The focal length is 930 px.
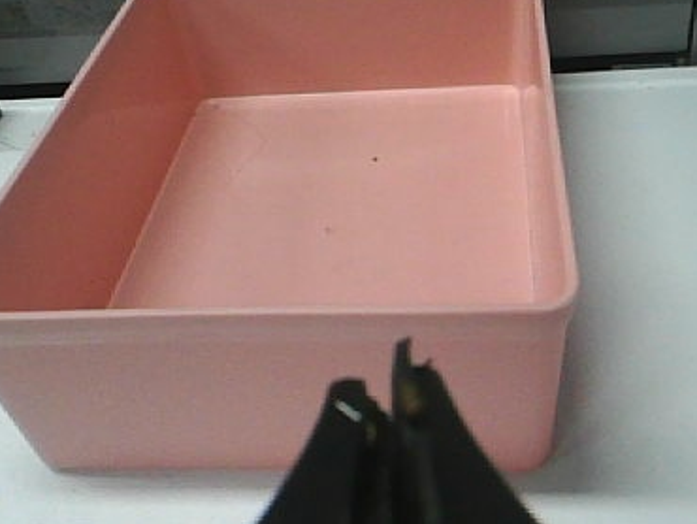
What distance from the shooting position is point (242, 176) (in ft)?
1.833

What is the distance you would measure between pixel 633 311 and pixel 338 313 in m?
0.184

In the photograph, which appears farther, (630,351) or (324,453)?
(630,351)

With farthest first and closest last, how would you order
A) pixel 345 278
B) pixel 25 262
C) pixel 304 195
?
pixel 304 195 → pixel 345 278 → pixel 25 262

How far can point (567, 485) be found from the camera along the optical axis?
37.8 cm

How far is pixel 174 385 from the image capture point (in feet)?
1.190

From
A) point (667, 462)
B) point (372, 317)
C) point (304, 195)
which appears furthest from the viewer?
point (304, 195)

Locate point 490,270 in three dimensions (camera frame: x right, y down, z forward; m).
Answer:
(0.073, 0.004, 0.475)

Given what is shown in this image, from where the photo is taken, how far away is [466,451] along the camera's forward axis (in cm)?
9.4

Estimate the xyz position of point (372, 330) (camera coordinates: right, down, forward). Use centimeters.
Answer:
(0.8, 2.4, 32.8)

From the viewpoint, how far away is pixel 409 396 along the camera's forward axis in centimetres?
10.8

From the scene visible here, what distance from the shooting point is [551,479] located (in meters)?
0.382

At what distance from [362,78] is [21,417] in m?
0.321

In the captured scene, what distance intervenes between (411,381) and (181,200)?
0.449m

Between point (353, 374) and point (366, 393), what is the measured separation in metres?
0.234

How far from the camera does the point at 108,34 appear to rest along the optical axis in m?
0.505

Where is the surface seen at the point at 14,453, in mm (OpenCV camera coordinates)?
(-149, 85, 429)

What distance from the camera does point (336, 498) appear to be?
86 millimetres

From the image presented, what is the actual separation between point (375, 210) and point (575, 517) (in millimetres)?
213

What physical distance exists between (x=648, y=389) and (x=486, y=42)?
0.267 m

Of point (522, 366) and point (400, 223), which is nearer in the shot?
point (522, 366)

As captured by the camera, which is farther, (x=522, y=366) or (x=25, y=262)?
(x=25, y=262)

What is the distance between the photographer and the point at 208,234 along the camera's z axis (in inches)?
20.49
